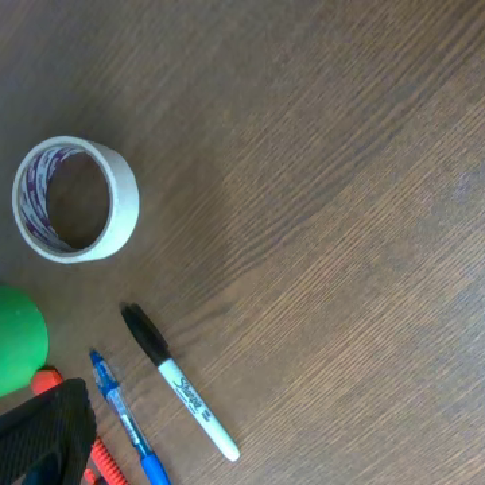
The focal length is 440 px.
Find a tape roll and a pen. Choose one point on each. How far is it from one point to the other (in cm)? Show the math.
Tape roll: at (41, 163), depth ≈ 32.5 cm
Pen: at (148, 337), depth ≈ 32.1 cm
Offset in the image plane ≈ 15.3 cm
Depth offset = 32.5 − 32.1 = 0.4 cm
Straight-line distance = √(offset in the image plane² + depth offset²) = √(15.3² + 0.4²) = 15.3 cm
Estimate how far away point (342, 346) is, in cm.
29.6
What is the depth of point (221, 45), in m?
0.305
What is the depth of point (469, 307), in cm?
27.6
